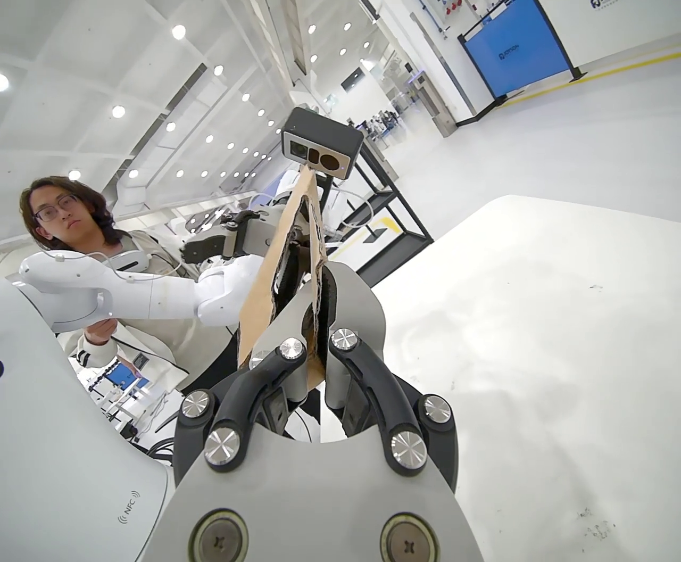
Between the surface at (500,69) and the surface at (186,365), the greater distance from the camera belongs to the surface at (500,69).
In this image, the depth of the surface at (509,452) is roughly 24.2 cm.
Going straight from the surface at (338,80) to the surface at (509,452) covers 656.5 cm.
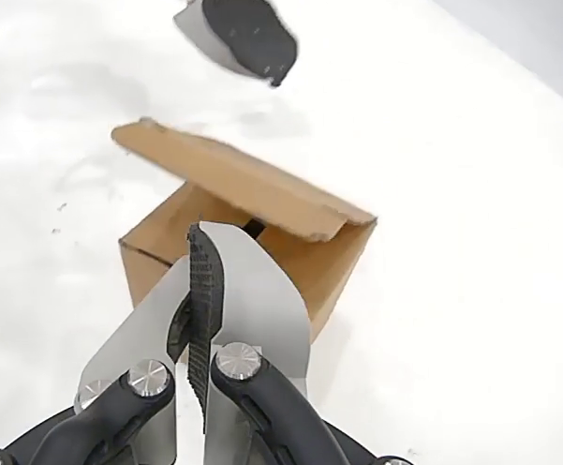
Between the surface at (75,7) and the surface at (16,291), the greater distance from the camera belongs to the surface at (75,7).
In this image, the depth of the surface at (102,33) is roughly 41.7 cm.
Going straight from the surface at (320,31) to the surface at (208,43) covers 30.4 cm.
